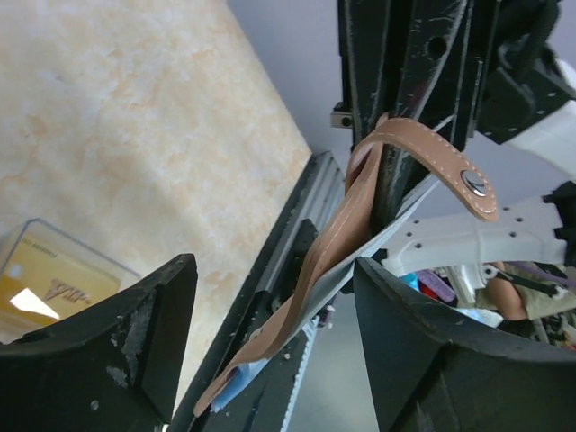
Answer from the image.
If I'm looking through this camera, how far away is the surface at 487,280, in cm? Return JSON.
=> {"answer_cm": 152.1}
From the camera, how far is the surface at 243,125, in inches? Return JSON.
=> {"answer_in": 23.1}
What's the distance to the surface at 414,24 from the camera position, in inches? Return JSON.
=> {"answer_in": 6.4}
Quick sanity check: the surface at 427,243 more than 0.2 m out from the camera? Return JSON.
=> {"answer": true}
